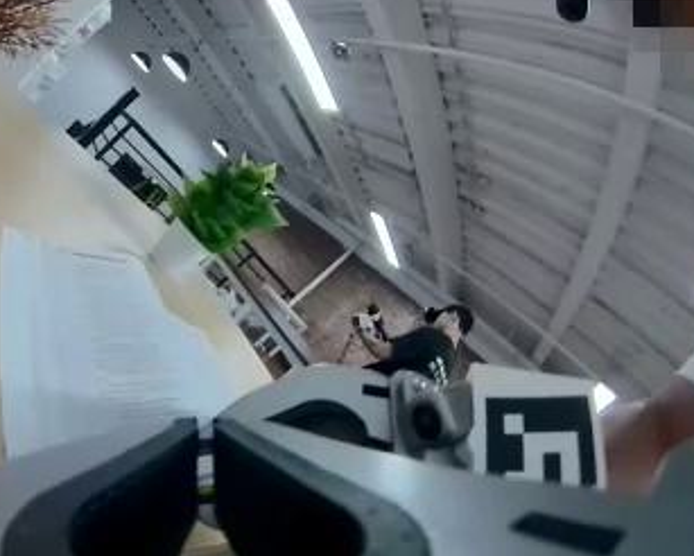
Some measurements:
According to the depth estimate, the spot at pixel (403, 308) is four hundred seventy-three centimetres from the camera.
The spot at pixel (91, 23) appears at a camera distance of one hundred twenty-seven centimetres.
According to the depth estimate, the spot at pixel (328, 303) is four hundred fifty-nine centimetres from the camera.
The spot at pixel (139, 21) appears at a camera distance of three hundred fifty-two centimetres.
